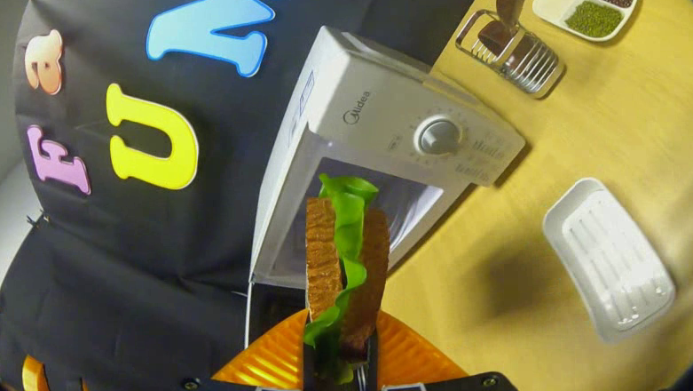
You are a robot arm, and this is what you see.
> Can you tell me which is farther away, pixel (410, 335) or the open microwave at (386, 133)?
the open microwave at (386, 133)
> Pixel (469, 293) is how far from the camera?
330 mm
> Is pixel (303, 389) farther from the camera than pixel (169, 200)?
no
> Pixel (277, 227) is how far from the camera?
351 mm
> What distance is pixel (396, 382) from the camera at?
71 mm
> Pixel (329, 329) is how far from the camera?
107 mm
